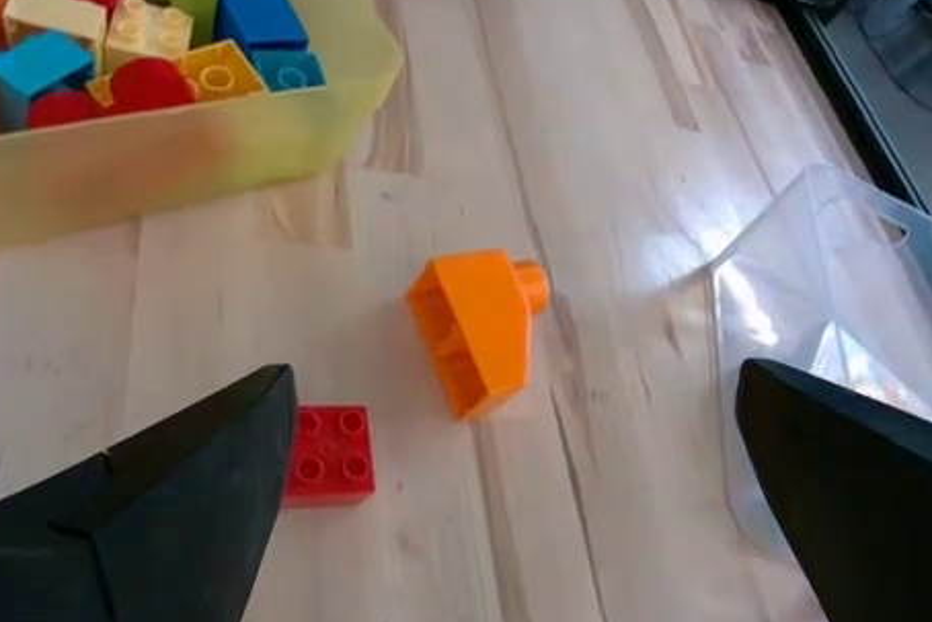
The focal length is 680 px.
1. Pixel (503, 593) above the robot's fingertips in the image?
No.
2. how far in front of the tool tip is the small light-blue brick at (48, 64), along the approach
Around 163 millimeters.
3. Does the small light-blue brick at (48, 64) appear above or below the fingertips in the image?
Above.
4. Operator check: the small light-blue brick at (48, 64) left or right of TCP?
Left.
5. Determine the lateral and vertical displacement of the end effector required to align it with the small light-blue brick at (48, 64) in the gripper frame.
Left: 168 millimeters / up: 46 millimeters.
